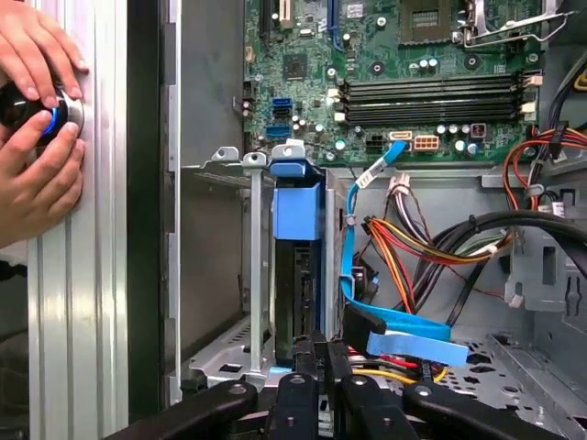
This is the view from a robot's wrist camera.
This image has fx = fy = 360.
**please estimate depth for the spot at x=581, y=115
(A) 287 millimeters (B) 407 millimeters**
(A)

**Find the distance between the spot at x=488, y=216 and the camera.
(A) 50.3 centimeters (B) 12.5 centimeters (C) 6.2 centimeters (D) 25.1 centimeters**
(D)

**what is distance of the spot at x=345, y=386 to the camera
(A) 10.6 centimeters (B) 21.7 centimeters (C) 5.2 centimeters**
(A)

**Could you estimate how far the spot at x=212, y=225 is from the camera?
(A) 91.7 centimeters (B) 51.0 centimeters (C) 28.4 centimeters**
(C)

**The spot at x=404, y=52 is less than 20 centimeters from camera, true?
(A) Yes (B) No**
(B)

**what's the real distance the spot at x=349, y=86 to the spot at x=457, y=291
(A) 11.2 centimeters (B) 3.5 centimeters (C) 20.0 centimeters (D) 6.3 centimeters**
(C)

